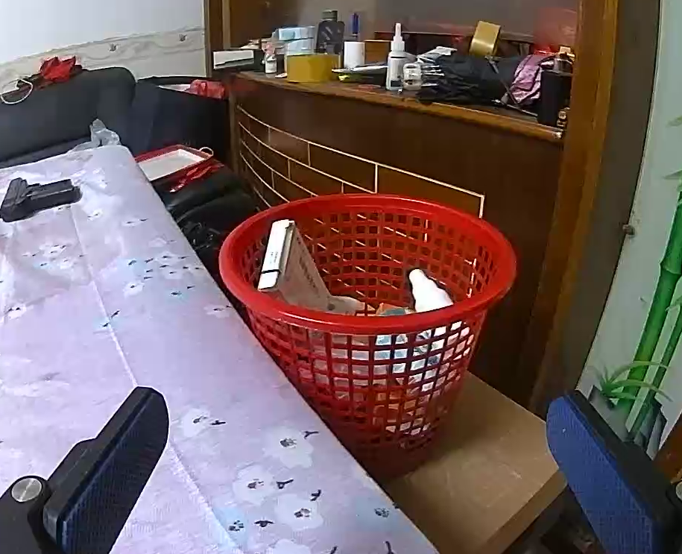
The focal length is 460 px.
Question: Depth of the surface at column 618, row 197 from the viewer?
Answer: 50.4 cm

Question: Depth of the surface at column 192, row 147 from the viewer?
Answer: 139.1 cm

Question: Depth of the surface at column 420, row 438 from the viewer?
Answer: 34.0 cm

